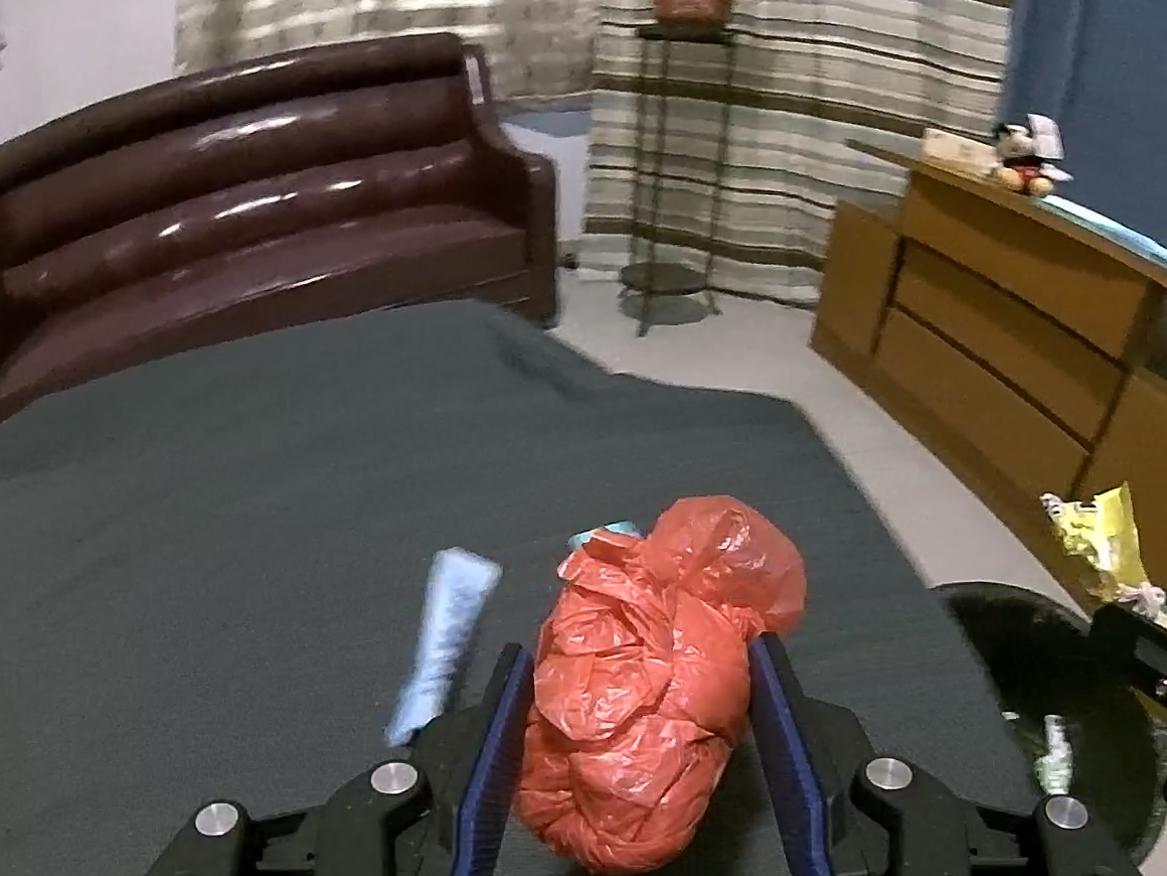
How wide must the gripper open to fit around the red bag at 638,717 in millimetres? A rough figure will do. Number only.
42

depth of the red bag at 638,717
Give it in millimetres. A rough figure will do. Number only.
102

